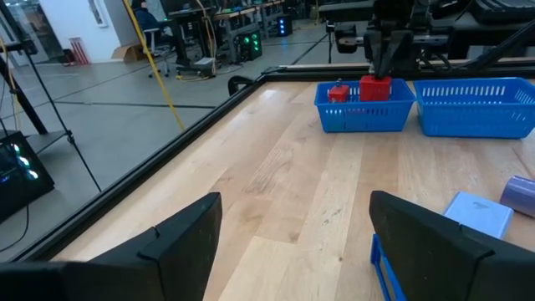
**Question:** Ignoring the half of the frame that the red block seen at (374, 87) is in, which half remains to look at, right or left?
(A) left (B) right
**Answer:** A

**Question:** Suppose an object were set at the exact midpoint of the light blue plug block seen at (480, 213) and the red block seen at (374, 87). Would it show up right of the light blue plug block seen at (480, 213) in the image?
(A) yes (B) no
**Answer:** B

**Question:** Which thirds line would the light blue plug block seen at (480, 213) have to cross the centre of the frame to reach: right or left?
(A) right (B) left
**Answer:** B

